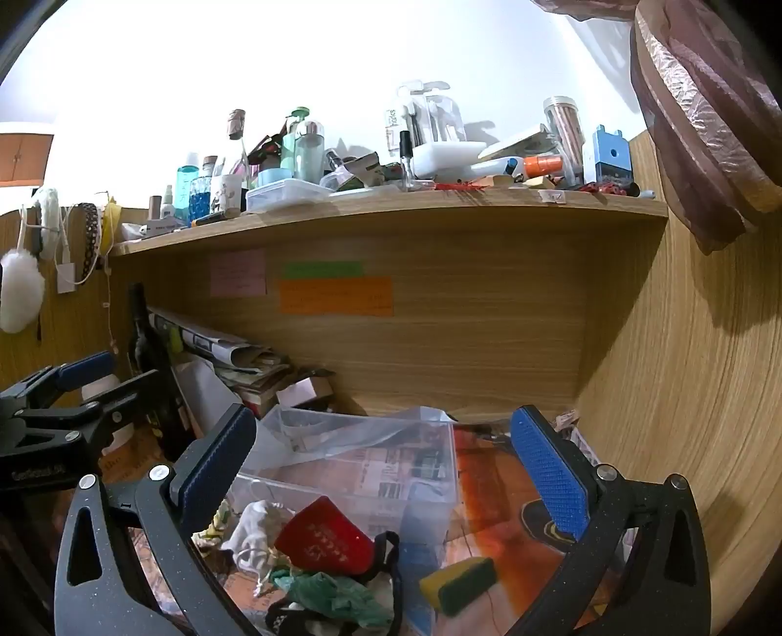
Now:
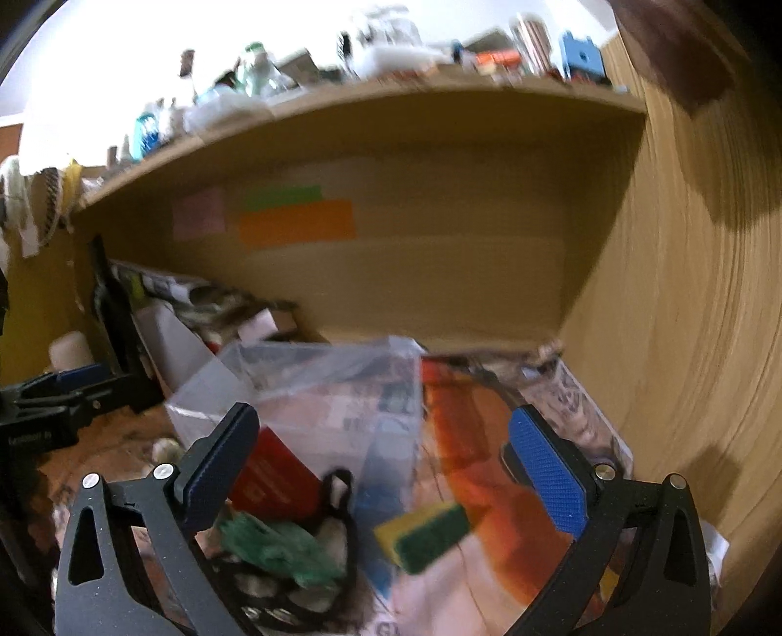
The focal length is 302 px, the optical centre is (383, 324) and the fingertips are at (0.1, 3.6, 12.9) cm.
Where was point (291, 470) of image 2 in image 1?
[346, 534]
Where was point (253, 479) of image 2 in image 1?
[313, 540]
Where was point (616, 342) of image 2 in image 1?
[625, 417]
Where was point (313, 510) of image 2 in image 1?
[368, 567]
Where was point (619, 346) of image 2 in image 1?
[628, 421]
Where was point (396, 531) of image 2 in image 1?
[437, 582]
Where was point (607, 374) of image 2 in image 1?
[616, 444]
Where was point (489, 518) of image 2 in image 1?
[513, 569]
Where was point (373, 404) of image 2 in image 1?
[406, 470]
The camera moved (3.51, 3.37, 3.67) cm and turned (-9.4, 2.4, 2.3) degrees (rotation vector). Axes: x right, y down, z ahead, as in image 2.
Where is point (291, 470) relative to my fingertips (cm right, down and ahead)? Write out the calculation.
In image 1: (346, 534)
Lens distortion: too large to triangulate
Estimated depth ~ 19.6 cm
Right of the camera ~ -6.8 cm
Down from the camera ~ 10.8 cm
Offset = (right, down, depth) - fingertips = (-6.8, 10.8, 19.6) - (0.1, 3.6, 12.9) = (-6.9, 7.2, 6.7) cm
Would closing now pinch that exact spot? no
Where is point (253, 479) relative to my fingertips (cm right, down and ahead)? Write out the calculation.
In image 1: (313, 540)
Lens distortion: too large to triangulate
Estimated depth ~ 18.4 cm
Right of the camera ~ -9.5 cm
Down from the camera ~ 11.3 cm
Offset = (right, down, depth) - fingertips = (-9.5, 11.3, 18.4) - (0.1, 3.6, 12.9) = (-9.6, 7.7, 5.5) cm
Would closing now pinch that exact spot? no
